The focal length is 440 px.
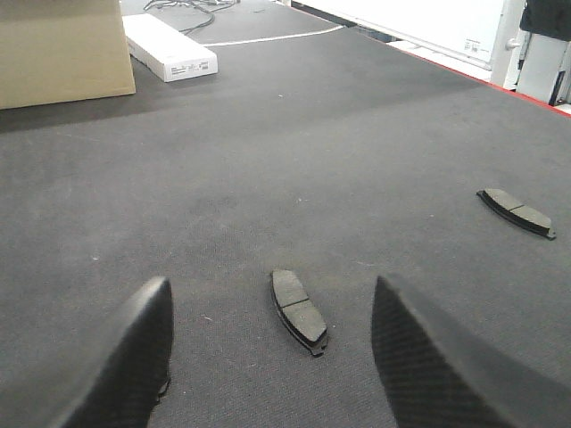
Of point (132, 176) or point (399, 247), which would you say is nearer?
point (399, 247)

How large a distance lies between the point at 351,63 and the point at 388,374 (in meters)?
1.150

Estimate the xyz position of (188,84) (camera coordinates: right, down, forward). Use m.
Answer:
(-0.206, -0.265, 1.050)

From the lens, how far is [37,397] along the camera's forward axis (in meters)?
0.073

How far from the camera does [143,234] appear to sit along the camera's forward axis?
563 mm

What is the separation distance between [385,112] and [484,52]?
36.6 cm

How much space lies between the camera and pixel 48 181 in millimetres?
679

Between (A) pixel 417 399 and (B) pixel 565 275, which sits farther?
(B) pixel 565 275

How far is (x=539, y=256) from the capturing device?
524 mm

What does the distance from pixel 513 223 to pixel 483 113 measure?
38.3 cm

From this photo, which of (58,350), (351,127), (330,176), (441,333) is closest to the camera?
(441,333)

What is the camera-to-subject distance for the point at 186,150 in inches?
30.12

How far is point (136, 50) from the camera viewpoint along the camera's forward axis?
118.6cm

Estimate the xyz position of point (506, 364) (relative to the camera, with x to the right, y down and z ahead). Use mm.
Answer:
(43, 31, 82)

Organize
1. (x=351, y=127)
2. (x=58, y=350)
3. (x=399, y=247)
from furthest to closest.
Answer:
(x=351, y=127), (x=399, y=247), (x=58, y=350)

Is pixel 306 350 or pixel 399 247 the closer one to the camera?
pixel 306 350

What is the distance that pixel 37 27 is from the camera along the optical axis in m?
0.854

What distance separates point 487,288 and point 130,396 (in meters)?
0.472

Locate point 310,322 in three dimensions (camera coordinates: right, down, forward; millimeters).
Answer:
(34, 124, 429)

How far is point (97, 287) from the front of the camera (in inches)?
19.11

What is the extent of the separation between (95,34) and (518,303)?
0.876 meters

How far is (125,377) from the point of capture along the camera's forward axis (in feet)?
0.297

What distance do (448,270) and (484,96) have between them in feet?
1.989
